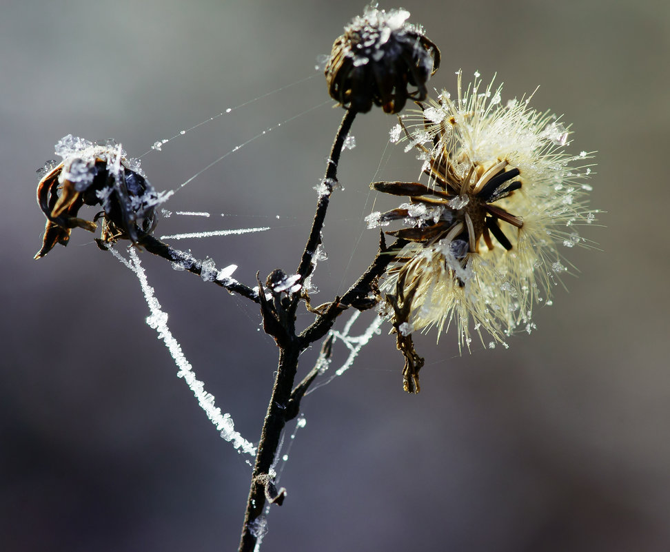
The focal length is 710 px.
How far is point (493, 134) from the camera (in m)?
0.064
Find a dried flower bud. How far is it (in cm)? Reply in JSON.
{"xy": [94, 189], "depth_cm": 5.3}
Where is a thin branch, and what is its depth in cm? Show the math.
Position in the image: (324, 196)
Endpoints: (295, 305), (349, 109)
Apparent size = √((349 − 295)² + (305 − 109)²) = 203 px
Actual size ≈ 1.5 cm
Distance from the camera = focal length × actual size / apparent size = 710 × 1.5 / 203 = 5.2 cm
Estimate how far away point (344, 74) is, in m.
0.050
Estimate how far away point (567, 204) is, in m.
0.066
